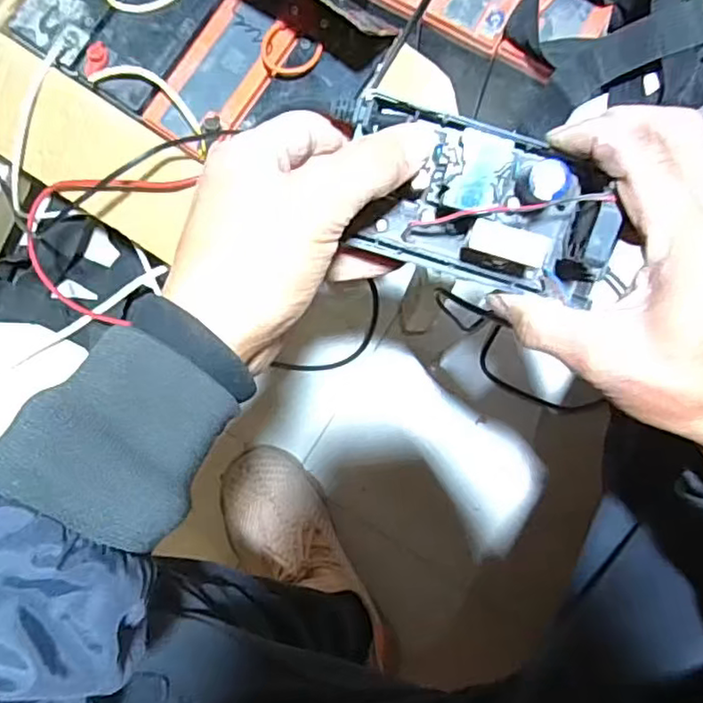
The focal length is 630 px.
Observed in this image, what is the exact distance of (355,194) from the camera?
0.248 m

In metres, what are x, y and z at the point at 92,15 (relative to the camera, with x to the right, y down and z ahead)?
(-0.233, -0.302, 0.565)

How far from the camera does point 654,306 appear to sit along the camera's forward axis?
265 mm

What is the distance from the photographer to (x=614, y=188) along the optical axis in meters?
0.268

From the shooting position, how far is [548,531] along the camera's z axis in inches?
27.30

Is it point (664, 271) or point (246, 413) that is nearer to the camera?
point (664, 271)

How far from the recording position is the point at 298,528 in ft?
2.100

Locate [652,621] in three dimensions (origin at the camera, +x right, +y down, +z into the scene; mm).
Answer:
(184, 165, 385)

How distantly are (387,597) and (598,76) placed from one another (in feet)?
1.922

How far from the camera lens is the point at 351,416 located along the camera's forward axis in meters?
0.722

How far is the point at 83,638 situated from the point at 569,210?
0.268m

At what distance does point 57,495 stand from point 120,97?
0.452 m

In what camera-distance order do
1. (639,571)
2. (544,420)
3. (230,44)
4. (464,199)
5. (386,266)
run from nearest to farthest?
(464,199) → (386,266) → (639,571) → (230,44) → (544,420)

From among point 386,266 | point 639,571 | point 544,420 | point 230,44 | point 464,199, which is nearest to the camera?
point 464,199

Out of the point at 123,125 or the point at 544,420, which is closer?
the point at 123,125

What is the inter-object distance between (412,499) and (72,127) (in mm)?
518

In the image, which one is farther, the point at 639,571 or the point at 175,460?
the point at 639,571

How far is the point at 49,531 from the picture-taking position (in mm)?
208

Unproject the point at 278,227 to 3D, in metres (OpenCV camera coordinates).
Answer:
(-0.029, -0.050, 0.253)

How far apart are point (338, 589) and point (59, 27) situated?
1.914 ft

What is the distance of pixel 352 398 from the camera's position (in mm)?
720

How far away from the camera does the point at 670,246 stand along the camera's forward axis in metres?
0.256

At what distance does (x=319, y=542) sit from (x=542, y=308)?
1.428 feet
